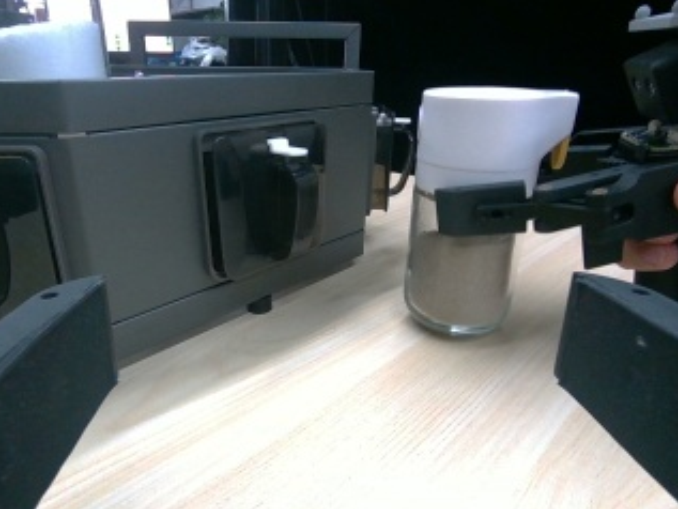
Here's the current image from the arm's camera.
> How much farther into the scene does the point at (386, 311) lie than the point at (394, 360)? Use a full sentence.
The depth gap between the point at (394, 360) and the farther point at (386, 311) is 52mm.
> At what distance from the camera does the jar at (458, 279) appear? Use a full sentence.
From where the picture was taken, the jar at (458, 279) is about 247mm away.
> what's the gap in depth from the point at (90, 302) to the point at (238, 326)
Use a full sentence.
The range offset of the point at (238, 326) beyond the point at (90, 302) is 190mm.
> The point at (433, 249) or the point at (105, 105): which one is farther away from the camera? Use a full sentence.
Ranking the point at (433, 249) and the point at (105, 105) by depth, the farther comes out as the point at (433, 249).
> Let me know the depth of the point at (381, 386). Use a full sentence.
Looking through the camera, the point at (381, 386) is about 229mm away.
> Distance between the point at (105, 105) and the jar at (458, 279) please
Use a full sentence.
The estimated distance from the jar at (458, 279) to the point at (105, 105) is 184mm.
